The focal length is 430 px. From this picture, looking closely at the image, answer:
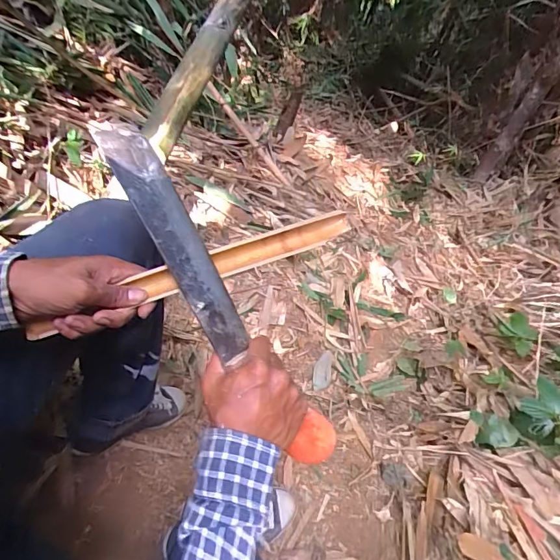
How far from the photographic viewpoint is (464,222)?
8.551 ft

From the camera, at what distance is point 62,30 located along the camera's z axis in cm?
172.6

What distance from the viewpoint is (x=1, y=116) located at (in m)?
1.101

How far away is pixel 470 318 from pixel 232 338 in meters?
1.662

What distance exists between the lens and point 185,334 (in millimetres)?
1184

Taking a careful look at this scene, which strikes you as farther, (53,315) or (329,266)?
(329,266)

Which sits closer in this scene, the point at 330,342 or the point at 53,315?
the point at 53,315

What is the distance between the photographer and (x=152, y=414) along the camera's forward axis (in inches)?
32.73

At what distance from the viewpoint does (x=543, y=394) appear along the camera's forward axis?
0.920 meters

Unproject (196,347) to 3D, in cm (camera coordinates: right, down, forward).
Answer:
(-22.8, 18.6, 118.3)

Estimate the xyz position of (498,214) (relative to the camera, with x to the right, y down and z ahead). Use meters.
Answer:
(1.311, -0.395, 2.594)

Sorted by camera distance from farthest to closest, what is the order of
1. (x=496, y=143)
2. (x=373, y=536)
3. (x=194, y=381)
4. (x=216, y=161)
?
(x=496, y=143) > (x=216, y=161) > (x=194, y=381) > (x=373, y=536)

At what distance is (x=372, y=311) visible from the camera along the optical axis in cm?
163.7

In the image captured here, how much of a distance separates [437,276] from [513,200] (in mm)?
975

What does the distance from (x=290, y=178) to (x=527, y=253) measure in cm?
121.9

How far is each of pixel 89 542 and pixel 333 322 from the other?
0.989 meters

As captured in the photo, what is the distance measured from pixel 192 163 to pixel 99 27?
0.864m

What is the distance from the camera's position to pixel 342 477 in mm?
943

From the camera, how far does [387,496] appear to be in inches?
36.26

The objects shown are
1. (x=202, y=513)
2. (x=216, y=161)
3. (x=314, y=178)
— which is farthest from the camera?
(x=314, y=178)

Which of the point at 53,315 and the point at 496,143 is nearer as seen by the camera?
the point at 53,315

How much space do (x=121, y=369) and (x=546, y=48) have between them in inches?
97.07

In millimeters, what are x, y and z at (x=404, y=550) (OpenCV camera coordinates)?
(234, 509, 813)
